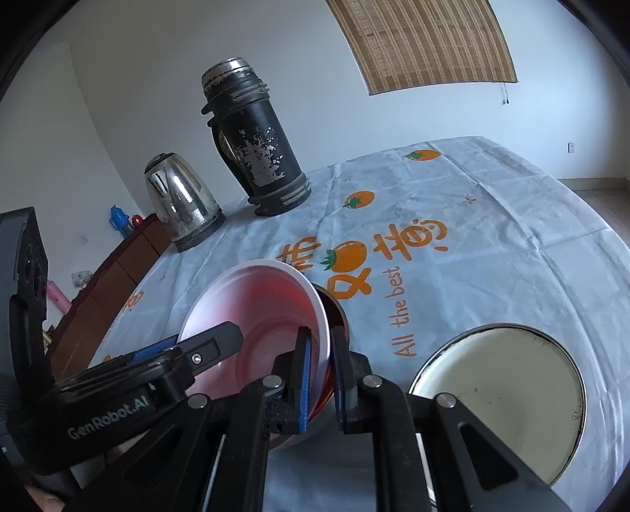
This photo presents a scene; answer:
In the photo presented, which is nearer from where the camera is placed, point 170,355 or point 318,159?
point 170,355

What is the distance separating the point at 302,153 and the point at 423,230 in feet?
5.232

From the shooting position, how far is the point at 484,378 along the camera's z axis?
0.119 meters

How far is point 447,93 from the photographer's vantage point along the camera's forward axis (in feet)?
3.690

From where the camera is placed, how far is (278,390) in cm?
7.3

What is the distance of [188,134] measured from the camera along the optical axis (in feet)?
5.200

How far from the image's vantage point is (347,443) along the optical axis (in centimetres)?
13.4

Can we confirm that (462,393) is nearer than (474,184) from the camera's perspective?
Yes

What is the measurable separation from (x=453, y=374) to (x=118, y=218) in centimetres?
281.8

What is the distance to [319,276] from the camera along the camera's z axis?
0.914ft

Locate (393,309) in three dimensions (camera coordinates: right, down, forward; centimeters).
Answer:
(6.8, 3.4, 20.7)

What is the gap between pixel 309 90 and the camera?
51.12 inches

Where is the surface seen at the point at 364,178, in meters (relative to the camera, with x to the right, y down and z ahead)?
(0.096, -0.188, 0.460)

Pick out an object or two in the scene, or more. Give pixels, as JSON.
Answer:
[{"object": "steel bowl", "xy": [335, 310]}]

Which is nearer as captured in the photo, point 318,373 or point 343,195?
point 318,373

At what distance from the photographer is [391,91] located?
1224 mm

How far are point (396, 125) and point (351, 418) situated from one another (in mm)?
1751

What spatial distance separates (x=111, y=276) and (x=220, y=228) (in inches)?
68.20
